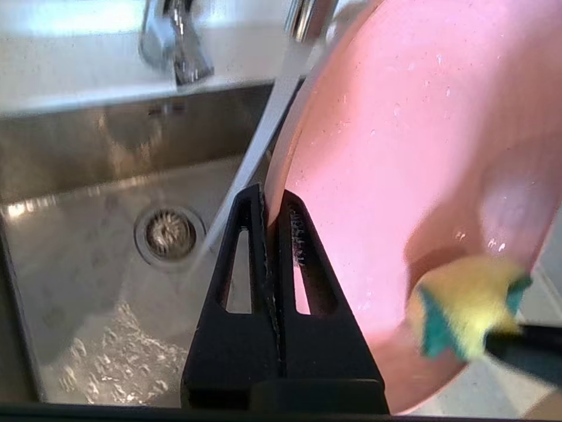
If they were exactly equal in size, which would fill less of the frame: the chrome faucet or the round strainer drain? -> the round strainer drain
If the photo is revealed on screen with a downward wipe, which of the round strainer drain or the chrome faucet shows up first? -> the chrome faucet
Counting pixel columns from the left edge, does the chrome faucet come before the middle column? -> yes
Looking at this photo directly, which side of the picture is the round strainer drain on, right or left? -> left
